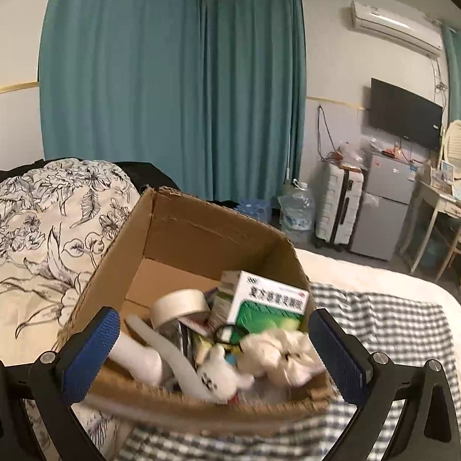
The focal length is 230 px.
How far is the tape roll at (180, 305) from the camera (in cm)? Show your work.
True span ~ 7.0 cm
Opposite edges: (149, 314), (205, 299)
Span in the image = sqrt((205 - 149)**2 + (314 - 299)**2) = 58 px
Distance = focal length * true span / span in the image = 230 * 7.0 / 58 = 27.8 cm
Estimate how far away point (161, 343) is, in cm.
23.2
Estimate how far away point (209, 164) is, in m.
2.082
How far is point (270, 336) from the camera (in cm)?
19.4
